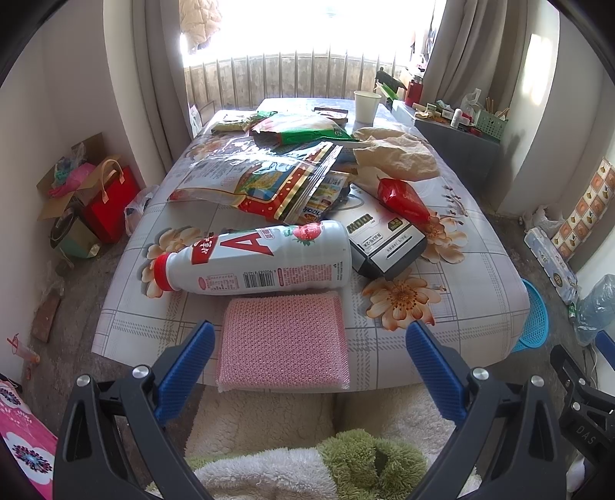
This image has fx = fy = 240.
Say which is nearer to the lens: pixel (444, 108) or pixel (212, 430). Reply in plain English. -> Of pixel (444, 108) and pixel (212, 430), nearest the camera position is pixel (212, 430).
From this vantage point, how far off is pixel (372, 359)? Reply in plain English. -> Looking through the camera, pixel (372, 359) is about 20.1 cm away.
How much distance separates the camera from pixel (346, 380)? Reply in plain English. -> The camera's distance to pixel (346, 380) comes out to 17.0 cm.
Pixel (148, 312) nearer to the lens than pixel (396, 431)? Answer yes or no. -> No
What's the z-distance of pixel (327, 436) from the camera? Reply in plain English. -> Relative to the camera, pixel (327, 436) sits at a depth of 21.6 cm.
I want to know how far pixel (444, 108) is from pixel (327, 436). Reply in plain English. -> From pixel (444, 108) to pixel (327, 436) it is 137.6 cm.
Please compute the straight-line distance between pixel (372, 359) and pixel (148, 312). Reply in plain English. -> The straight-line distance between pixel (372, 359) and pixel (148, 312) is 24.1 cm.
